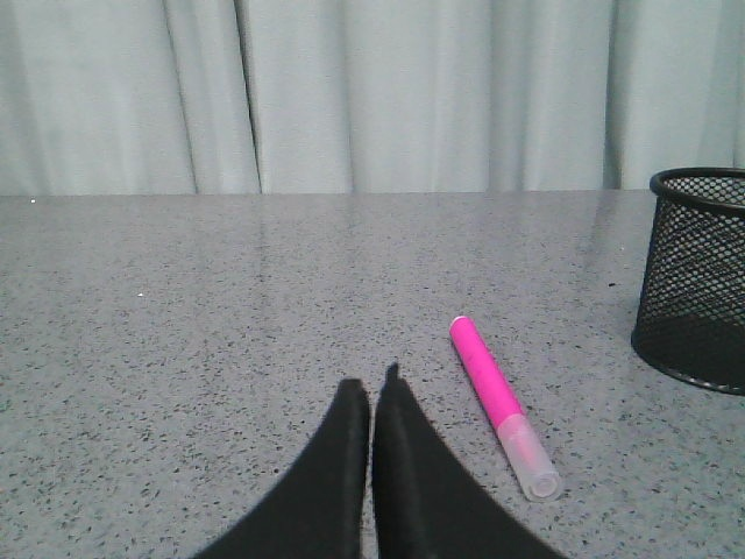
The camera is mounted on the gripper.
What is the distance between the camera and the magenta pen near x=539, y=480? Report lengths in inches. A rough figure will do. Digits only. 9
